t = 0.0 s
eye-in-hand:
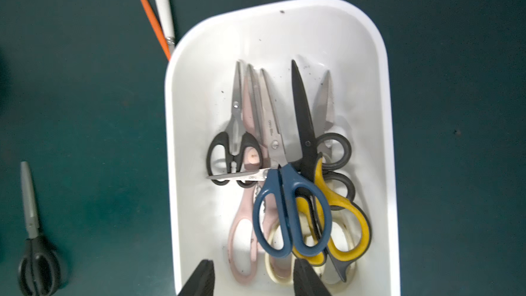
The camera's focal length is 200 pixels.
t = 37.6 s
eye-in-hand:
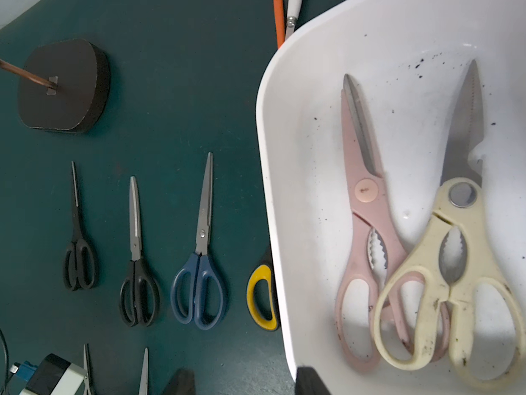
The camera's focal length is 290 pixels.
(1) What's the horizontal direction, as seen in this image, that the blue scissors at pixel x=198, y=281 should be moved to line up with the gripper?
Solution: right
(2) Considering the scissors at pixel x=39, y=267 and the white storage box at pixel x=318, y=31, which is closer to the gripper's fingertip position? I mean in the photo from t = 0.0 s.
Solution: white storage box
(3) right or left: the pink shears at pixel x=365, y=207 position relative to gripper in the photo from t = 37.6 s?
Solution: right
